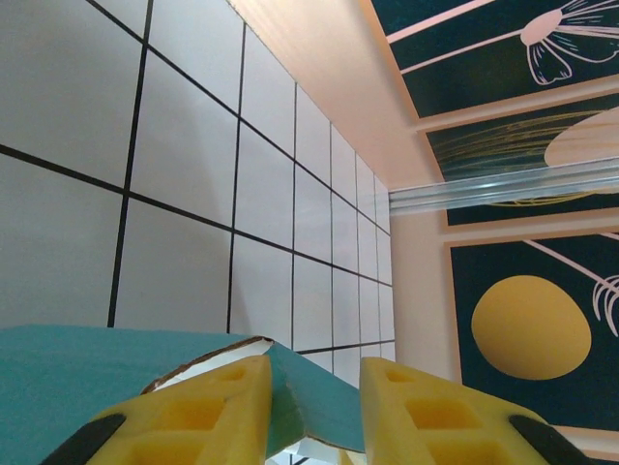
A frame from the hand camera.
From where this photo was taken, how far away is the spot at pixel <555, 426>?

61.7 cm

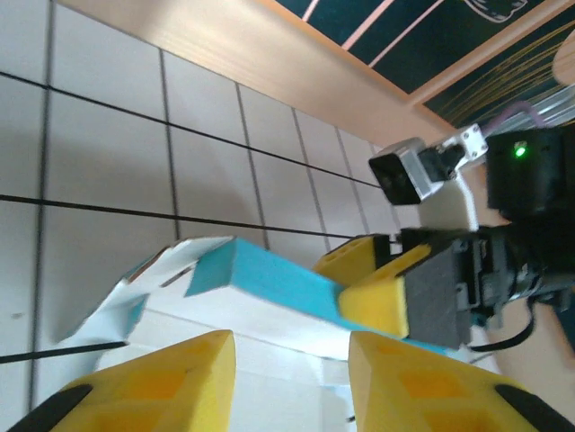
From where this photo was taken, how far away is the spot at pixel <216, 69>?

42.2 cm

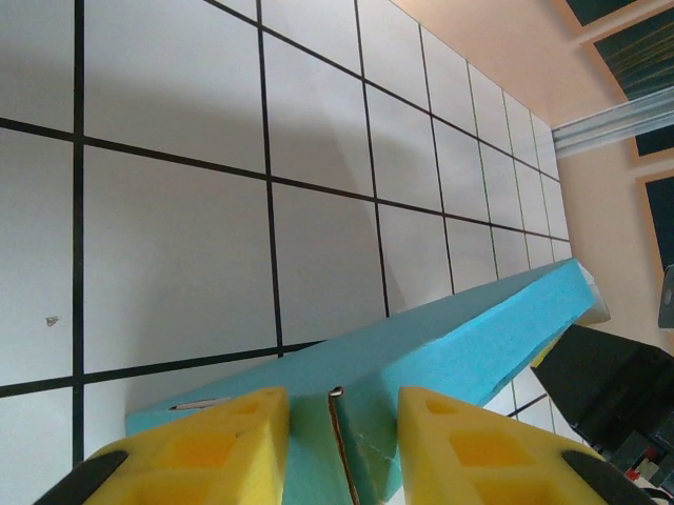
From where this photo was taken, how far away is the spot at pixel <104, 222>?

17.9 cm

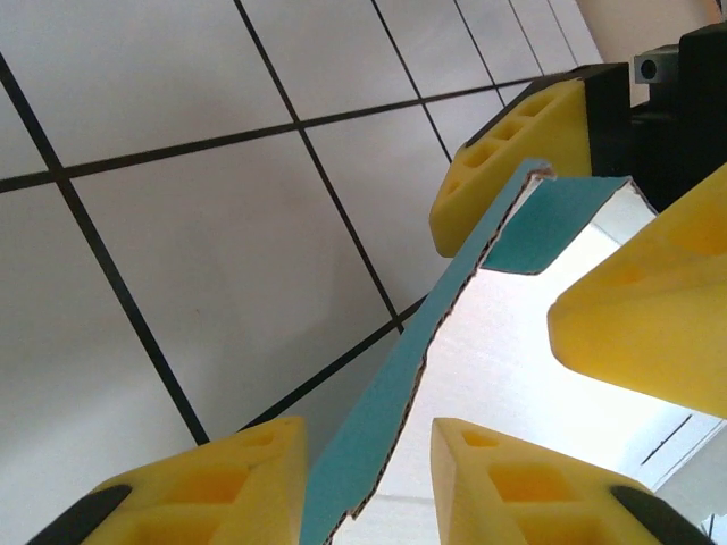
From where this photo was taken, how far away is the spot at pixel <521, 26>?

40.1 cm

